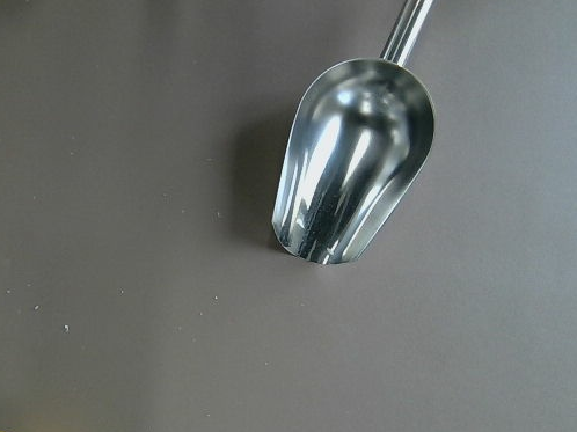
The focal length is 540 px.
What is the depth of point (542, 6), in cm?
42.9
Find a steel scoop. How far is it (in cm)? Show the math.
Pixel: (350, 163)
Endpoints: (303, 96), (434, 132)
Size in pixels = sqrt((434 - 303)^2 + (132 - 96)^2) = 136 px
Physical size ≈ 9.4 cm
Distance from the camera = focal length * physical size / size in pixels = 540 * 9.4 / 136 = 37.3 cm
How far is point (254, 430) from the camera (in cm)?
40.1
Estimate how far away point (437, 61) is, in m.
0.424
